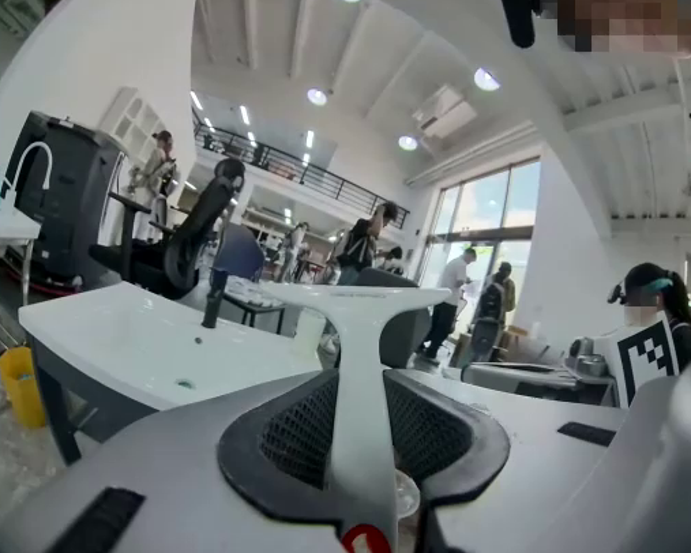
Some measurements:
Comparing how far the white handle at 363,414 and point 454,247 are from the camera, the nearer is the white handle at 363,414.
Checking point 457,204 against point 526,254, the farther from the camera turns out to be point 457,204.
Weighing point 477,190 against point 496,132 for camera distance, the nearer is point 496,132.
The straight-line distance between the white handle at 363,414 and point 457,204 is 5.84 metres.
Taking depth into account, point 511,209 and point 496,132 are 1.72 metres apart.
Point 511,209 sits 3.28 metres from the camera.
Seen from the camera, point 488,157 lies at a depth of 3.64 metres.
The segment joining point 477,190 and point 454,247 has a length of 1.59 metres.
